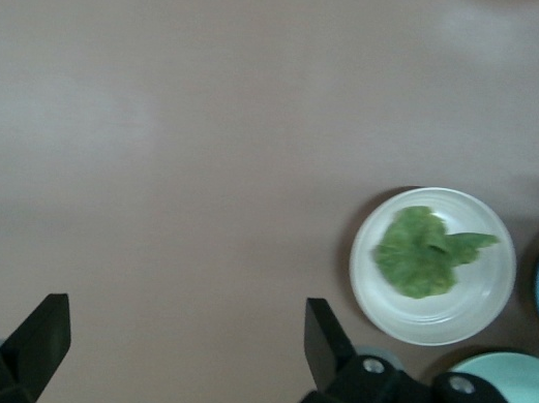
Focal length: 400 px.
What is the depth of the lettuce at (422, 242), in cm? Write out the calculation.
Physical size ≈ 9.8 cm
Edges: (395, 216), (452, 270)
Size in the image = √((452 - 395)² + (270 - 216)²) = 79 px
Depth = focal length × physical size / size in the image = 400 × 9.8 / 79 = 49.6 cm
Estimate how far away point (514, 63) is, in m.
0.505
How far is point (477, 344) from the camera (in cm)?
51.6
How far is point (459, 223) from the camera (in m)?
0.501
